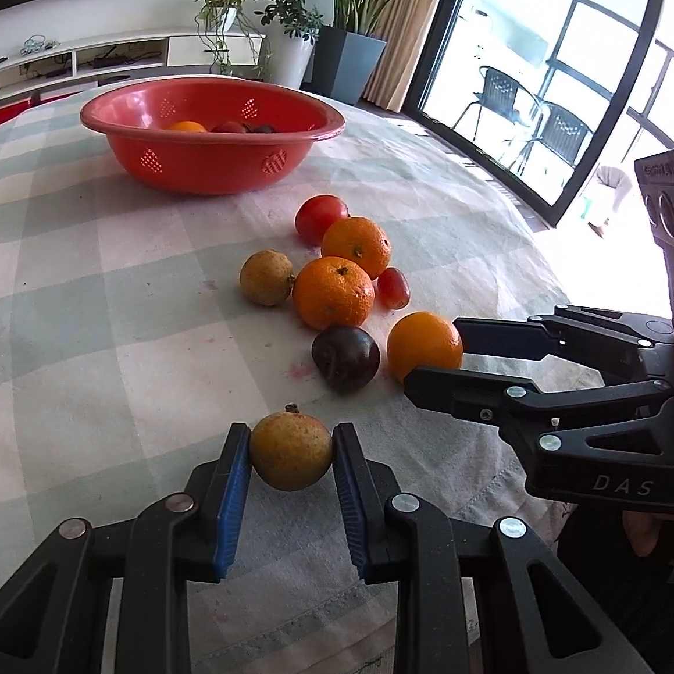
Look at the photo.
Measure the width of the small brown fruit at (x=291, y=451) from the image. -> That'd be about 2.6 cm.
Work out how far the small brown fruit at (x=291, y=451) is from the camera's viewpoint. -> The camera is 10.4 cm from the small brown fruit at (x=291, y=451).
